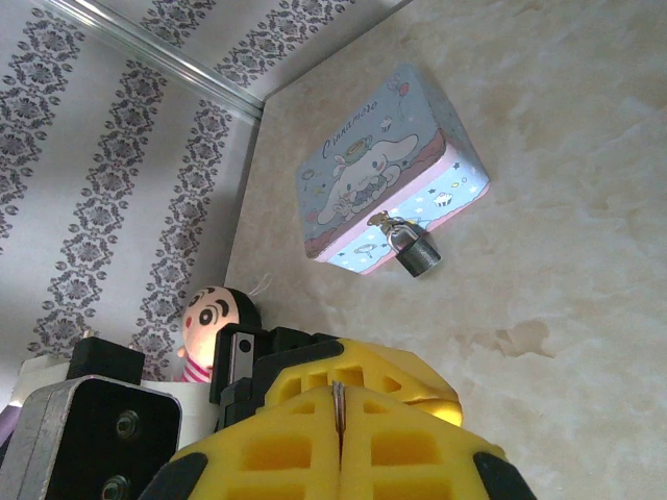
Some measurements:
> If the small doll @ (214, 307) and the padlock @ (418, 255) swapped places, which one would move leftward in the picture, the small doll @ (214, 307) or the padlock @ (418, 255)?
The padlock
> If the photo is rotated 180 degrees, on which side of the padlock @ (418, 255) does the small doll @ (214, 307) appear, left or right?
Right
